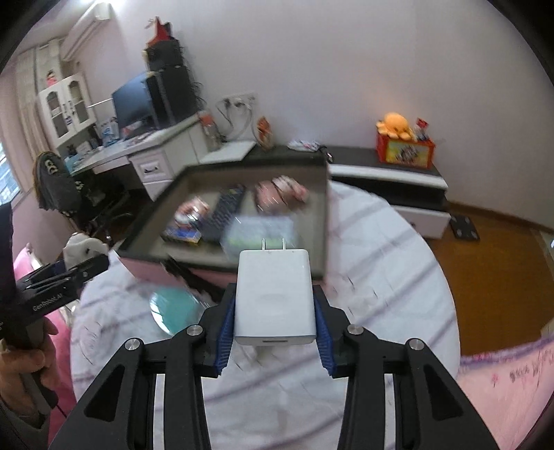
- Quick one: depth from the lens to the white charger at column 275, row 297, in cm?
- 10.4 centimeters
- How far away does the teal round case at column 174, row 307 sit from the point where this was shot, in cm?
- 20.4 centimeters
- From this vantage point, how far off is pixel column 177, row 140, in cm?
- 104.9 centimeters
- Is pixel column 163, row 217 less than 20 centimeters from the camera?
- No
